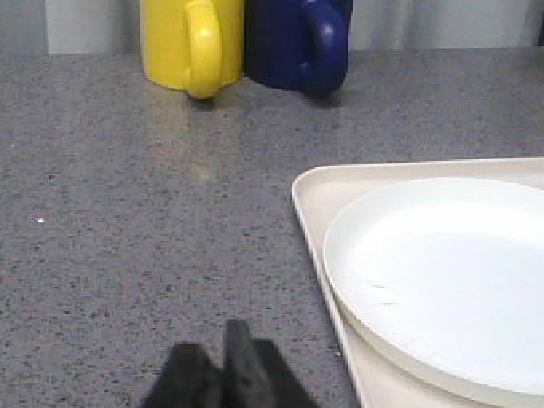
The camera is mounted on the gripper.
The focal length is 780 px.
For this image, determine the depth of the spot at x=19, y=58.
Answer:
0.689 meters from the camera.
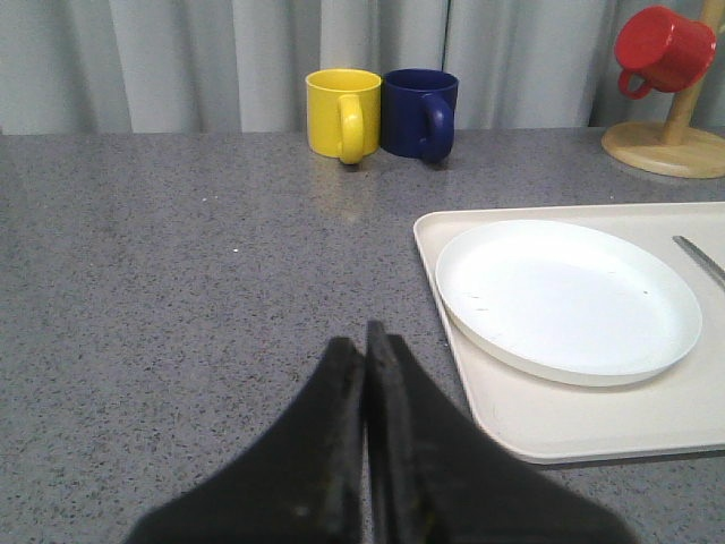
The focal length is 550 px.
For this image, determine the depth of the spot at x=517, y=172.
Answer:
0.619 meters from the camera.
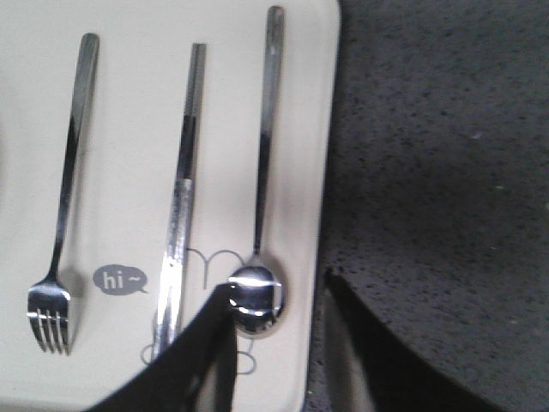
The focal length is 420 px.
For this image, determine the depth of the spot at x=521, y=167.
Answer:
0.232 meters from the camera.
